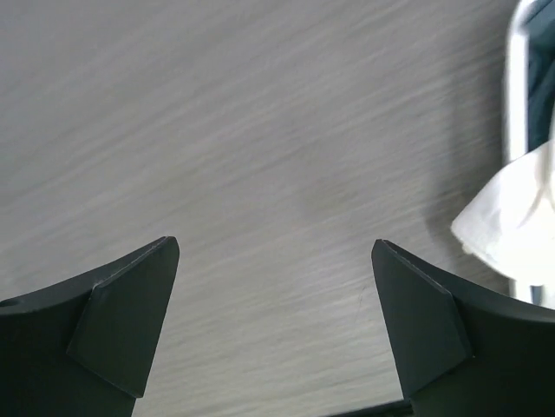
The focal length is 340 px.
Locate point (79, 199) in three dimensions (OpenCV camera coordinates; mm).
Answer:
(-265, -11, 447)

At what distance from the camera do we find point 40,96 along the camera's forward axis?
0.457m

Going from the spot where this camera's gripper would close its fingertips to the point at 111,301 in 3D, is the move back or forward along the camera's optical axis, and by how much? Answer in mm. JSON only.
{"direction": "back", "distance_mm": 56}

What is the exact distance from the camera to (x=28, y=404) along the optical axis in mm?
68

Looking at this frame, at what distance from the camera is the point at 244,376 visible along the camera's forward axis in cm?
39.5

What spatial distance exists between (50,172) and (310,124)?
35.9 cm

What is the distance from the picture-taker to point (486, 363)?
69 mm

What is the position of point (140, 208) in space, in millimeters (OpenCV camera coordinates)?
(-172, 1, 422)

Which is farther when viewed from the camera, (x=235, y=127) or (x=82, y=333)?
(x=235, y=127)

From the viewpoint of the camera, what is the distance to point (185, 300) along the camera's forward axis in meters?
0.412

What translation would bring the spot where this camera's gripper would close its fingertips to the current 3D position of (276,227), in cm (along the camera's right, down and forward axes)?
(0.0, 0.3, 22.9)

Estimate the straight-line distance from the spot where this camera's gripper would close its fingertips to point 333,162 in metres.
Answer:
0.227

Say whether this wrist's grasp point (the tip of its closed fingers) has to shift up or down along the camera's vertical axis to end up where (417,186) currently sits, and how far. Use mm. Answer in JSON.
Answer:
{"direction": "up", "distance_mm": 40}

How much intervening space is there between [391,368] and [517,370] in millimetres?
330

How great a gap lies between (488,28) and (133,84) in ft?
1.288

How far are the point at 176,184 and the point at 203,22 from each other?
0.192m

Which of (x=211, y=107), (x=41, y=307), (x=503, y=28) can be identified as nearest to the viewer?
(x=41, y=307)

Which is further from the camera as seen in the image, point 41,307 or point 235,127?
point 235,127

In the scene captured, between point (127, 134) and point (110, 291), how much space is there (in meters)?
0.379

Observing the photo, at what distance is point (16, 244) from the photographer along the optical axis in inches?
18.85

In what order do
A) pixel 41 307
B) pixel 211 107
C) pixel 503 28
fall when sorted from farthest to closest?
pixel 211 107 → pixel 503 28 → pixel 41 307

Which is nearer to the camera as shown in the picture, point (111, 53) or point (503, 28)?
point (503, 28)

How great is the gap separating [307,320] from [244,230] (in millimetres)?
121

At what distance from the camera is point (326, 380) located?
37.0cm

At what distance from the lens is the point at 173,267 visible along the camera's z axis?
15.0 centimetres

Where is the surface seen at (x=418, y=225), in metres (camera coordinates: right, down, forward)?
(0.140, 0.017, 0.339)

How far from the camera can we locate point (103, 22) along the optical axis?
16.85 inches
